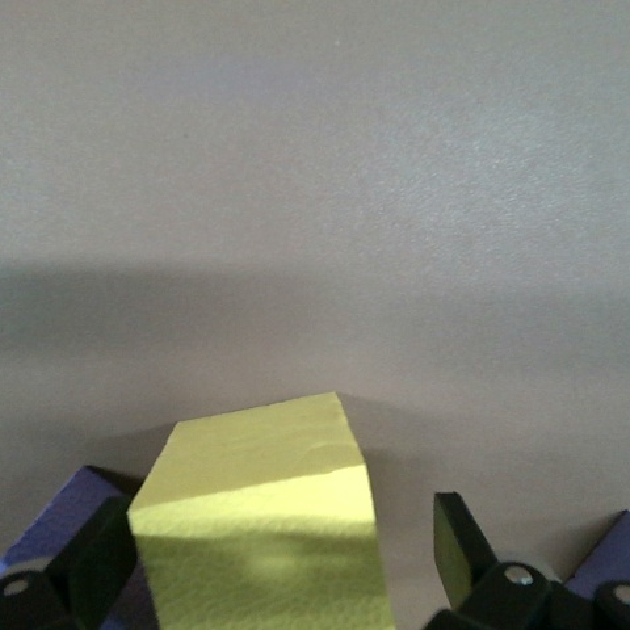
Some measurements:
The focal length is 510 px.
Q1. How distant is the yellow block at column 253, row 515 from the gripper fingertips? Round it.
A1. approx. 4 cm

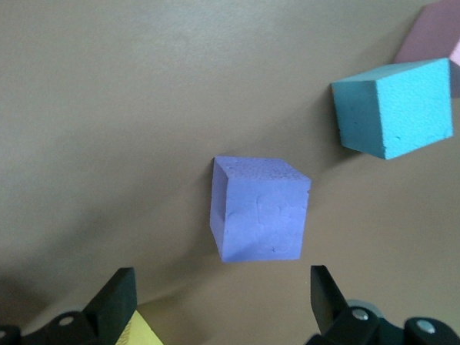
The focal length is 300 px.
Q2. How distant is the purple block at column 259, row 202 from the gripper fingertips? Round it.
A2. approx. 5 cm

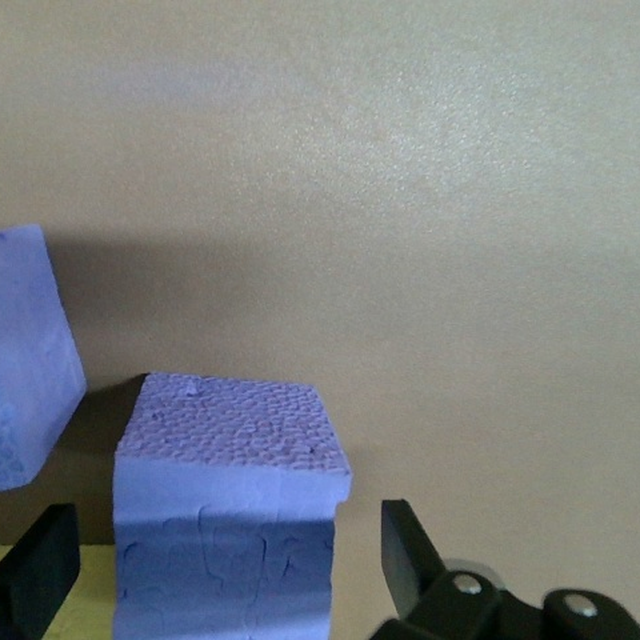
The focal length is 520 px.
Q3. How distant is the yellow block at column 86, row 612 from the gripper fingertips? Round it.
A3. approx. 5 cm

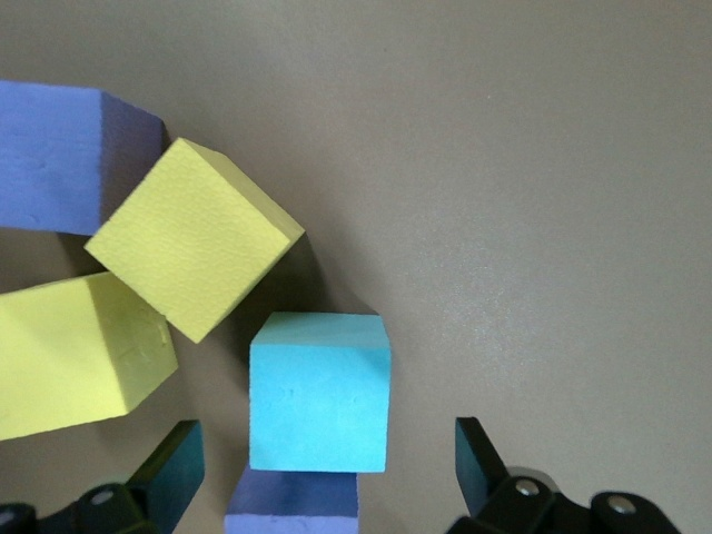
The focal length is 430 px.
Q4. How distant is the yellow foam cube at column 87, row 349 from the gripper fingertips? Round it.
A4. approx. 11 cm

